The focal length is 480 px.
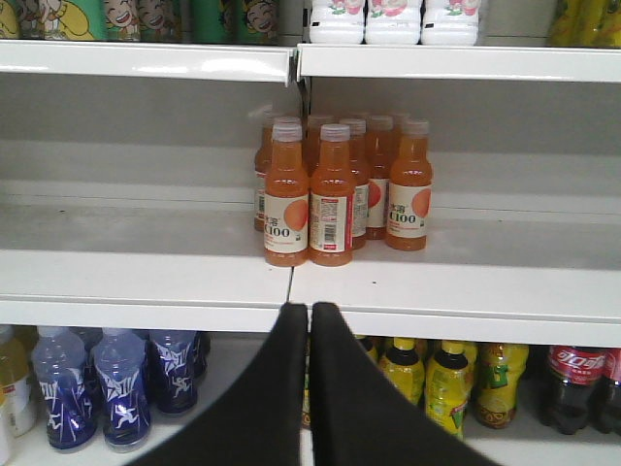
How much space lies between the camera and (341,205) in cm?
64.8

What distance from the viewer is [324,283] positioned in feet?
2.07

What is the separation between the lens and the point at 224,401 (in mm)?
75

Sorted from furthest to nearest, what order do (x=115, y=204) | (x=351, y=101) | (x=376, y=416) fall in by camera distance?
(x=115, y=204) > (x=351, y=101) > (x=376, y=416)

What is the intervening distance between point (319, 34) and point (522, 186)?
0.51 m

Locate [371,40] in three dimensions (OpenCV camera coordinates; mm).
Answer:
(73, -205, 550)

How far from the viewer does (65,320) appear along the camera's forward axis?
580 millimetres

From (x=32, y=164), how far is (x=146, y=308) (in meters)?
0.48

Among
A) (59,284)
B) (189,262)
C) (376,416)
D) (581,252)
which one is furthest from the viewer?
(581,252)

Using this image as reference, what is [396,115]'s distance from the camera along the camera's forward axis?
29.52 inches

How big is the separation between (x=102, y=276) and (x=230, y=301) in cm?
18.6

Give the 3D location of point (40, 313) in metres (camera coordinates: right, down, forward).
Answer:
(-0.318, 0.112, 0.579)

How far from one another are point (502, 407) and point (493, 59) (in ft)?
1.83

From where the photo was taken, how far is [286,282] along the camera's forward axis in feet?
2.07

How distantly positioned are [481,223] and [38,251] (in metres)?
0.72

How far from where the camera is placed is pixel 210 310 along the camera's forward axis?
1.893 ft

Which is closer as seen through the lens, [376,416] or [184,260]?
[376,416]

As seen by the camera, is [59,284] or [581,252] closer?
[59,284]

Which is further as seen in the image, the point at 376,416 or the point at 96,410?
the point at 96,410

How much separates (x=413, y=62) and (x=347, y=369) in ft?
1.41

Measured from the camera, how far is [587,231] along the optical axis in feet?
2.72

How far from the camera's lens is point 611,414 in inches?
29.96

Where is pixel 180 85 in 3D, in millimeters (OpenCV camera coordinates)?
(-215, -228, 822)
